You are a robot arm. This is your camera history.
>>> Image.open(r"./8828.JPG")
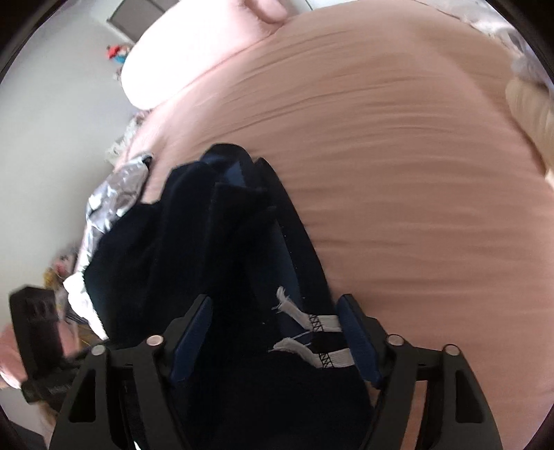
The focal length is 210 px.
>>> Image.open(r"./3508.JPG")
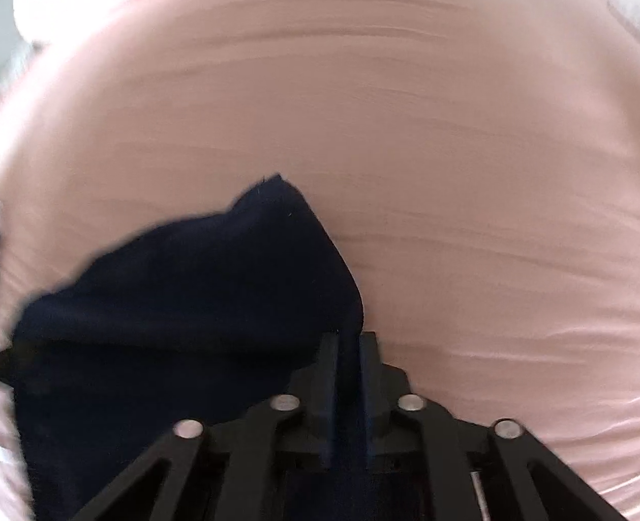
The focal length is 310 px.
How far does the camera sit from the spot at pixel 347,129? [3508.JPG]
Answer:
about 177 mm
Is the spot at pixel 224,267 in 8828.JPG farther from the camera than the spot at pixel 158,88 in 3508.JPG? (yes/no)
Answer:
no
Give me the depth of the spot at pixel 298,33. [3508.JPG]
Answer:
about 219 mm
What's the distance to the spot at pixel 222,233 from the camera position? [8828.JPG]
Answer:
about 149 mm
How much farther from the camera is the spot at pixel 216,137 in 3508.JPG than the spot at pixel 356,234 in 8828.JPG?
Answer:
48 mm
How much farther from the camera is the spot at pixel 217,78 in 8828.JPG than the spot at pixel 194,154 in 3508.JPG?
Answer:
314 mm
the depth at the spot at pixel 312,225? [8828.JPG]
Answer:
about 170 mm
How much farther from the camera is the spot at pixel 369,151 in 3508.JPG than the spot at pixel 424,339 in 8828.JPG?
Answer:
73 mm
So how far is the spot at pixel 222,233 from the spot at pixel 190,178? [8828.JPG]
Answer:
about 69 mm
